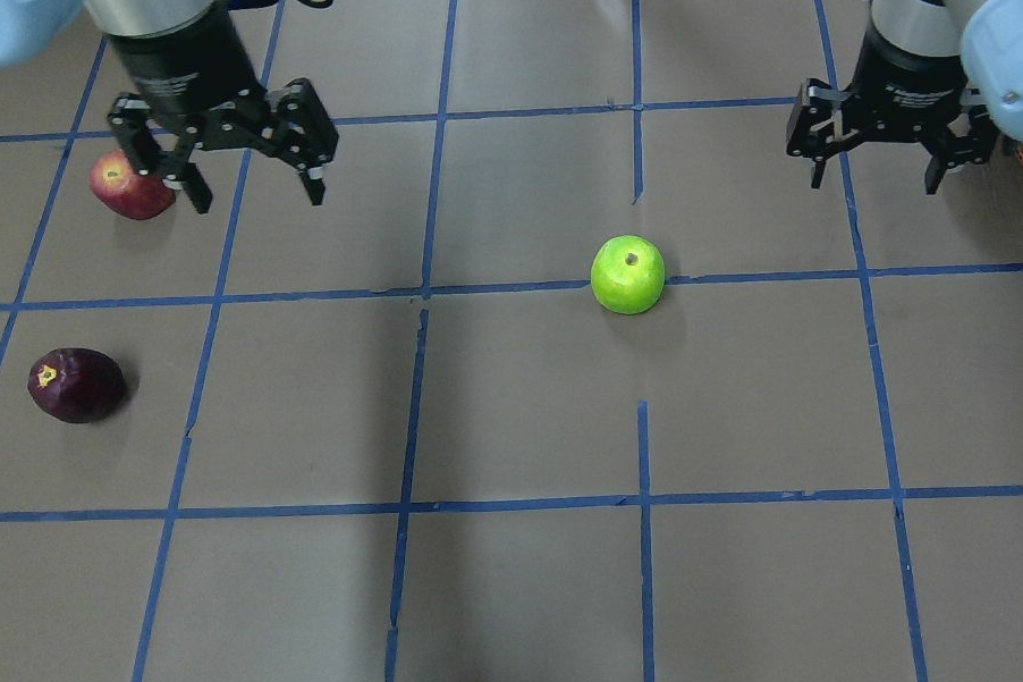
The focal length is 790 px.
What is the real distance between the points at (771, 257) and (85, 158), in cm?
85.7
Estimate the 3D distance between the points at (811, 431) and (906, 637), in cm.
20.3
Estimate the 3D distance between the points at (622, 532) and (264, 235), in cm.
54.6
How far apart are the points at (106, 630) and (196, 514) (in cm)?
12.7
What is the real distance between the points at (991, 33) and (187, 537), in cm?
83.0
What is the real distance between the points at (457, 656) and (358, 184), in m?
0.543
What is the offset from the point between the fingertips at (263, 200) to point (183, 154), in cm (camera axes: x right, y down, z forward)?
-3.1, -2.6, -6.0
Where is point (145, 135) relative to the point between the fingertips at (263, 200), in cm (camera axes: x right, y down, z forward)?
-6.3, -4.1, -5.4
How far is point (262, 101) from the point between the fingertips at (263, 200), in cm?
10.7
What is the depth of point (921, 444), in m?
0.796
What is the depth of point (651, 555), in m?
0.766
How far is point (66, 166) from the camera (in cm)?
99.3
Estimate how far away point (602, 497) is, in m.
0.791
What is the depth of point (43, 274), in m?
0.938
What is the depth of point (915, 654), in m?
0.716
